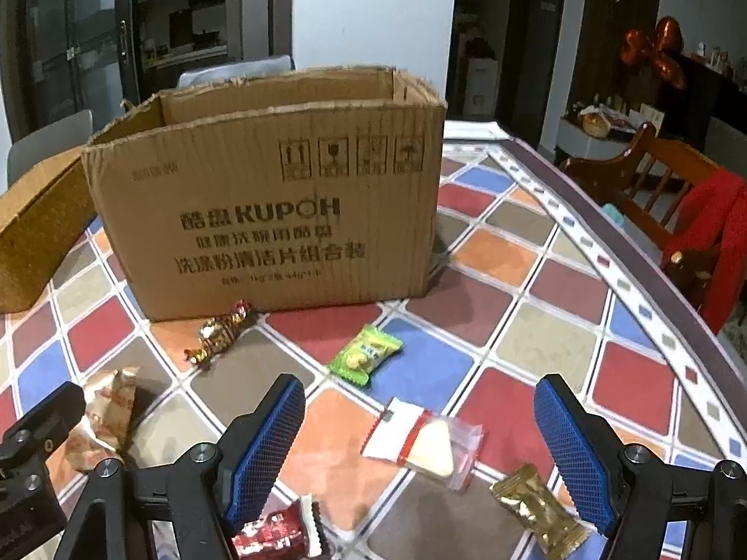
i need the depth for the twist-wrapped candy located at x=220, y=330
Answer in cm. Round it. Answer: 22 centimeters or so.
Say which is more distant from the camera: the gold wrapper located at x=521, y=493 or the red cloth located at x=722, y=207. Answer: The farther one is the red cloth.
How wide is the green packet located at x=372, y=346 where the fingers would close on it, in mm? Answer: About 24 millimeters, judging by the image.
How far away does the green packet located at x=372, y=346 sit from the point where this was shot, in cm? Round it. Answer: I'd estimate 23 centimeters.
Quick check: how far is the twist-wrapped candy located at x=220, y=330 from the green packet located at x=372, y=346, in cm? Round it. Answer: I get 11 centimeters.
